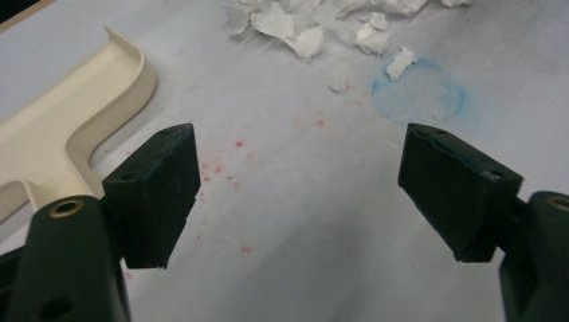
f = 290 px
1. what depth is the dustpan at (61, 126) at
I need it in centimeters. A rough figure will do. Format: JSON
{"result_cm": 20}
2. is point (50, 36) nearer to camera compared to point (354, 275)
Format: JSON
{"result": false}
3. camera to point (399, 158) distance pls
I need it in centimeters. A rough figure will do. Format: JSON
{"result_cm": 14}
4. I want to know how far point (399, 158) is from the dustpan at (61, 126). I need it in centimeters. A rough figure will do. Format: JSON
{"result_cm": 22}
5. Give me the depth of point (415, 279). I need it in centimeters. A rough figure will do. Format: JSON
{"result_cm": 11}
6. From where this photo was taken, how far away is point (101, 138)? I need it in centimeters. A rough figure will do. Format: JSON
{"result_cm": 18}
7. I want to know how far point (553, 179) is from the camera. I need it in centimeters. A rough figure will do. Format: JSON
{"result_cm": 12}
